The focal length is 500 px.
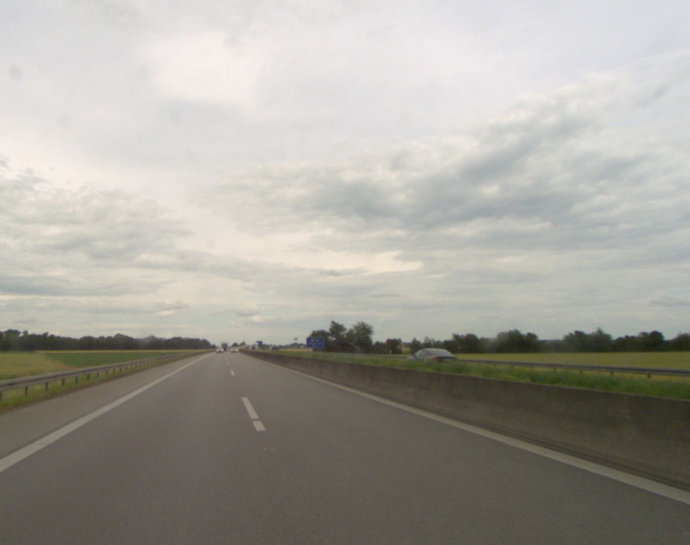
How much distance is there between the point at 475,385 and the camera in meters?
10.4

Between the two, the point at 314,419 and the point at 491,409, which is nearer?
the point at 491,409

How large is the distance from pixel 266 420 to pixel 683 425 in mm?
6887

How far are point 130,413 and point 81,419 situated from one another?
1.40m

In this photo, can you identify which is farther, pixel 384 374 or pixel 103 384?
pixel 103 384

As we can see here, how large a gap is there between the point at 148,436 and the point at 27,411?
19.7 feet

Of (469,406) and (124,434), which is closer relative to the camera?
(124,434)

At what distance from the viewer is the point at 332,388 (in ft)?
59.6

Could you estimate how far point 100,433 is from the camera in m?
8.61

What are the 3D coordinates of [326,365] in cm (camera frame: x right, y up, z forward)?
(-92, -429, 2328)

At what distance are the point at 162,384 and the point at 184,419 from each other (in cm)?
1108

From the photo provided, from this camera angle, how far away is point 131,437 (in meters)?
8.17

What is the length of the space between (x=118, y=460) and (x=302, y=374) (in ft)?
66.4

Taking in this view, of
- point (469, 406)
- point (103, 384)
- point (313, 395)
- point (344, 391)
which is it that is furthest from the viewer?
point (103, 384)

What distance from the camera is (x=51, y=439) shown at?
782 centimetres

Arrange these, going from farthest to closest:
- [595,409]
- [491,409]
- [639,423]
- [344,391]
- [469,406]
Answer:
[344,391], [469,406], [491,409], [595,409], [639,423]

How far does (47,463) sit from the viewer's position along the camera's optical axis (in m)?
6.17

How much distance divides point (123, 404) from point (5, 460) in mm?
7120

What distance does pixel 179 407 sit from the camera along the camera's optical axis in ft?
41.5

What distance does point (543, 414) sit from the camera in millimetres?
8333

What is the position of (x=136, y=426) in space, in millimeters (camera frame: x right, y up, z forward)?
(-4285, -3162, 9372)

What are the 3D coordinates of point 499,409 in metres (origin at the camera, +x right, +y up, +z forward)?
(2.56, -2.42, 9.42)

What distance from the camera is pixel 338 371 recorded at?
21097 millimetres
